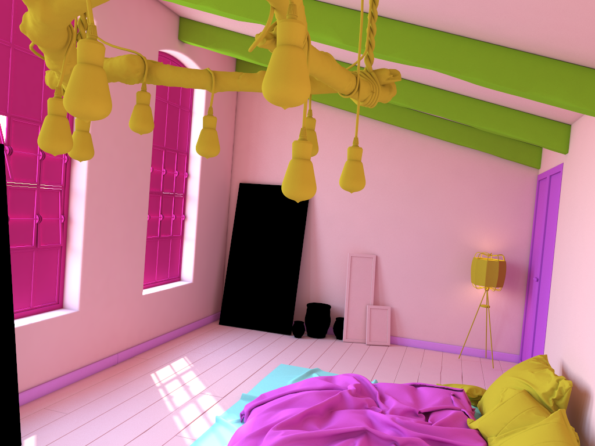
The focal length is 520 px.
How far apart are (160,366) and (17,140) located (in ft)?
9.15

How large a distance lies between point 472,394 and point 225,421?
2.24 metres

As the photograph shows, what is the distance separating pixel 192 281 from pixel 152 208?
4.32ft

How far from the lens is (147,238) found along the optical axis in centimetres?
651

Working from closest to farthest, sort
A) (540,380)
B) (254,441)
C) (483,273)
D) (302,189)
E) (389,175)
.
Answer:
1. (302,189)
2. (254,441)
3. (540,380)
4. (483,273)
5. (389,175)

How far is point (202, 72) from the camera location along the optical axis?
2.15m

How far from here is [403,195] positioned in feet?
24.5

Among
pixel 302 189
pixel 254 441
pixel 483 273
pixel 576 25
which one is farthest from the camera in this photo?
pixel 483 273

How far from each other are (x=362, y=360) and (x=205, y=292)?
2593mm

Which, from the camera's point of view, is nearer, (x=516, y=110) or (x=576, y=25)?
(x=576, y=25)

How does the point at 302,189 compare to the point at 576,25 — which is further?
the point at 576,25

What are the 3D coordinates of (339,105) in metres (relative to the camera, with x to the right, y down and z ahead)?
(0.61, -1.81, 7.57)

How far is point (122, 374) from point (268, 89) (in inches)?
200

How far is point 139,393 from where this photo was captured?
495 centimetres

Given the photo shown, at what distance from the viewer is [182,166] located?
7.17 m

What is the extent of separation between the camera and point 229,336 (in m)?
7.25

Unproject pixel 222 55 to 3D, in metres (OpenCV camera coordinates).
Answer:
(-1.10, -2.55, 7.58)

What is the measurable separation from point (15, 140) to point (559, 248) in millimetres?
5180

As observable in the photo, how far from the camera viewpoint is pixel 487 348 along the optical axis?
23.6 ft

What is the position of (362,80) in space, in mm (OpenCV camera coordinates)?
(252, -579, 2008)

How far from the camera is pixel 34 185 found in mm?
4691

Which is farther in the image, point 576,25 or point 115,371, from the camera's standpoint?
point 115,371

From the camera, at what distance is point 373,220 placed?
7601mm
